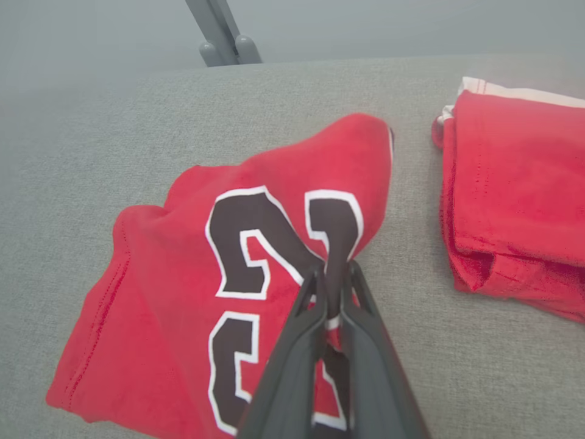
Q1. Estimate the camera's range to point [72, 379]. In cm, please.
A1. 19.1 cm

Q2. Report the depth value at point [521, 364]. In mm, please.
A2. 145 mm

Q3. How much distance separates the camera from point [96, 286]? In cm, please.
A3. 21.4 cm

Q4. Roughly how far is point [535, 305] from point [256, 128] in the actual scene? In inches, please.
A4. 9.8 in

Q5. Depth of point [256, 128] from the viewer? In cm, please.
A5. 28.2 cm

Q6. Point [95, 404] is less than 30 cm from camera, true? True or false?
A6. true

